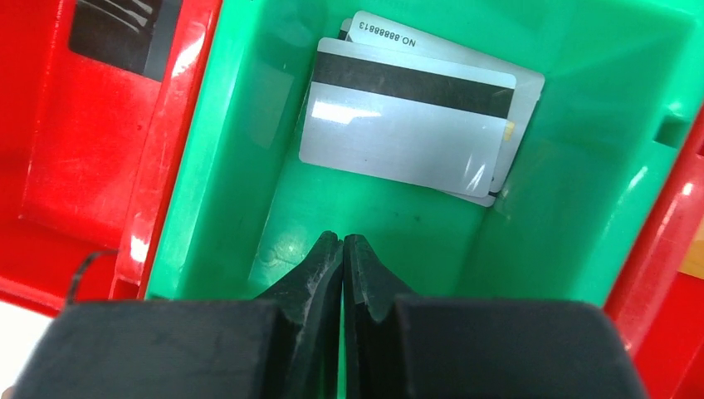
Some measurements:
Input: How far from the camera would you say the spot at pixel (x=26, y=59) is, in metres?
Output: 0.158
Input: Estimate the distance from the camera to the spot at pixel (x=532, y=71). Measure in metres.
Output: 0.151
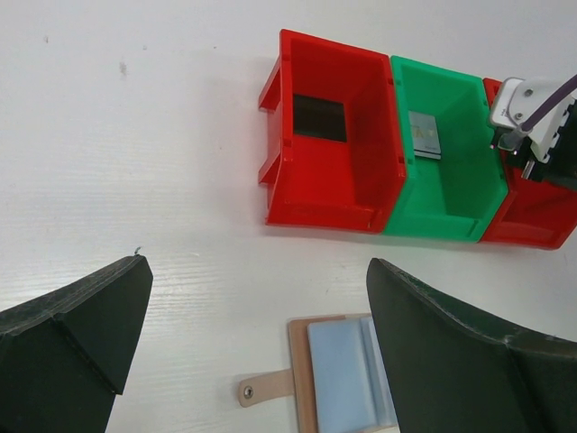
Input: How far from the camera would you say the card holder at (x=337, y=370) is, in metres?
Output: 0.352
Input: Estimate the distance from the camera to the silver-grey card at (x=424, y=135). Measure in metres.
Output: 0.478
